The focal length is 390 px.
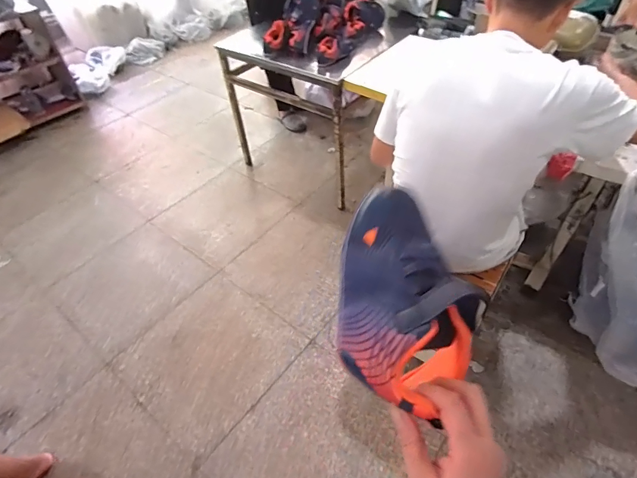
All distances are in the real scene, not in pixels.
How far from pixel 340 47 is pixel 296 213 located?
2.771 feet

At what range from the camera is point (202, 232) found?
2.08 m

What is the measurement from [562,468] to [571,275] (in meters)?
0.75

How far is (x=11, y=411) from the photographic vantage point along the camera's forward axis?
1.49 m

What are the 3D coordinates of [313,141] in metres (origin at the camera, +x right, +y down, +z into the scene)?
(-0.034, -0.645, 2.564)

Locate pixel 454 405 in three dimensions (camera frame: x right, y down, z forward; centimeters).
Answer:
(11.4, 14.0, 32.5)

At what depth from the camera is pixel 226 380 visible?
1540mm

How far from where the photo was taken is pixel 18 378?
5.151 feet

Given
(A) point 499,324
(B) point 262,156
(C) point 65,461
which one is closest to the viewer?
(C) point 65,461

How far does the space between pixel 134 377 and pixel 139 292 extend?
1.416 ft

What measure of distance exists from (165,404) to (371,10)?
6.707 feet

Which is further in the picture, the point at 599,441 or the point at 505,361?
the point at 505,361

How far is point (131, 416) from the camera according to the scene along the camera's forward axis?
1459mm

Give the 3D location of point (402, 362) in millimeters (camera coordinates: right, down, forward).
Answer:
(72, 106, 331)

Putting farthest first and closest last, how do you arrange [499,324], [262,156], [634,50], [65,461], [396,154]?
[262,156], [499,324], [65,461], [634,50], [396,154]

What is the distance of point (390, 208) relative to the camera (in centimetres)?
43.1

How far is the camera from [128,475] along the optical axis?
1343mm

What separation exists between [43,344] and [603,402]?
223.7 centimetres

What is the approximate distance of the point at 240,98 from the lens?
2.76 meters

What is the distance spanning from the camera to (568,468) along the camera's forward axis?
129.7 centimetres

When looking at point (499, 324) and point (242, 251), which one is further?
point (242, 251)

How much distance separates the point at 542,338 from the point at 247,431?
1.23 meters
